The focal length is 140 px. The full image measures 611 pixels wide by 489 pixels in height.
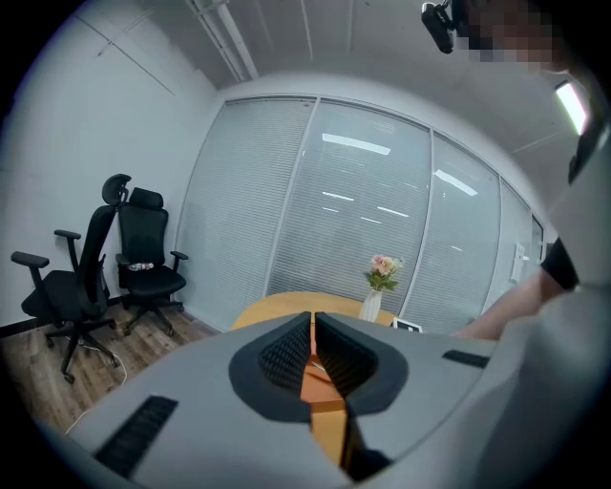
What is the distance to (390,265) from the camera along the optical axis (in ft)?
1.694

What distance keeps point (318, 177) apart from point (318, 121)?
0.546 metres

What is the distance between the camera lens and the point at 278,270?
109.1cm

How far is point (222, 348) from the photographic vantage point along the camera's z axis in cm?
6.0

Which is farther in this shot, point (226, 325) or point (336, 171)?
point (226, 325)

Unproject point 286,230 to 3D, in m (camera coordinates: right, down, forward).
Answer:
(-0.156, -0.101, 1.075)

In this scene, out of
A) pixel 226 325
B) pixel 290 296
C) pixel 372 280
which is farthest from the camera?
pixel 226 325

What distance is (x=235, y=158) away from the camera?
1.111 m

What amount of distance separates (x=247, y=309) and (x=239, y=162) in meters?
1.197

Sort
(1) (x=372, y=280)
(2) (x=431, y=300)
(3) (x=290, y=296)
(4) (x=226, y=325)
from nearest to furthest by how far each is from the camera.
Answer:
(1) (x=372, y=280), (3) (x=290, y=296), (2) (x=431, y=300), (4) (x=226, y=325)

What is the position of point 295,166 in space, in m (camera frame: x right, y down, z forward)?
(-0.095, -0.604, 1.042)

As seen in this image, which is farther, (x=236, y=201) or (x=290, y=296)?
(x=236, y=201)

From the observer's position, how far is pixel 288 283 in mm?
1085

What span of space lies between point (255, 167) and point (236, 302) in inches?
46.18

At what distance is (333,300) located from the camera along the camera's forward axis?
888 millimetres

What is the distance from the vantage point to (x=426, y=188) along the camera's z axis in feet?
3.090

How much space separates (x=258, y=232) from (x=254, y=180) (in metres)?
0.442

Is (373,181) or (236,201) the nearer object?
(373,181)

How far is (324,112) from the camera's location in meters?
1.016

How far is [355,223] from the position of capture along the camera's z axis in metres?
1.019

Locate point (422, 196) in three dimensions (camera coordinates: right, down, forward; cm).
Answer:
(92.2, -38.5, 94.9)

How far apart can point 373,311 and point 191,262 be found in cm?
156.4

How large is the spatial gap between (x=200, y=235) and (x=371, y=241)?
4.885 ft
